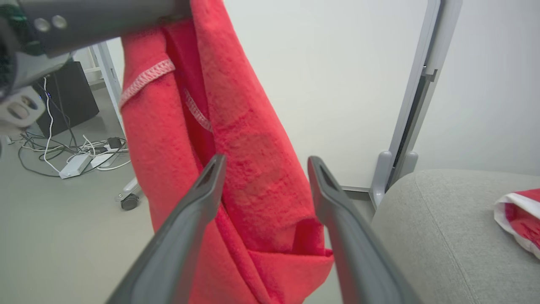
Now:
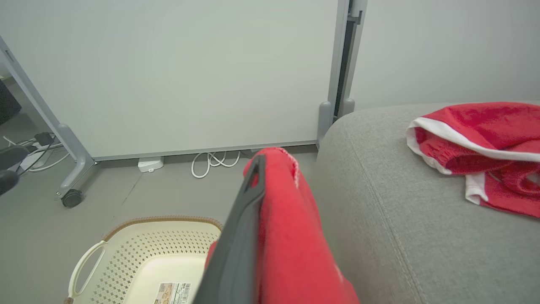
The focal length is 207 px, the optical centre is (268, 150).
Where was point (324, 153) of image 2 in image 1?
[390, 209]
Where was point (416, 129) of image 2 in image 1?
[506, 204]
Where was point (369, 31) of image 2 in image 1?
[442, 89]
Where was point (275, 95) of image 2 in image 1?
[335, 138]
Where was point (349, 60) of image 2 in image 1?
[417, 114]
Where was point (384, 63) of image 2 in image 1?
[455, 122]
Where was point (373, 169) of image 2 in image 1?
[456, 240]
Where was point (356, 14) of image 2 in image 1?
[430, 72]
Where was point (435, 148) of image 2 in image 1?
[532, 230]
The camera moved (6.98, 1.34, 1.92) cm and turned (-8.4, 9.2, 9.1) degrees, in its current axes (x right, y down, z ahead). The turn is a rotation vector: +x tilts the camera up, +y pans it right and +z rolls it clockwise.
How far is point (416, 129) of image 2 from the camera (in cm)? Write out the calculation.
In image 1: (506, 204)
Lens distortion: too large to triangulate
Estimated depth ≈ 29.2 cm
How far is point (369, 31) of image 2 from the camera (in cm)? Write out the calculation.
In image 1: (442, 89)
Lens distortion: too large to triangulate
Estimated depth ≈ 56.5 cm
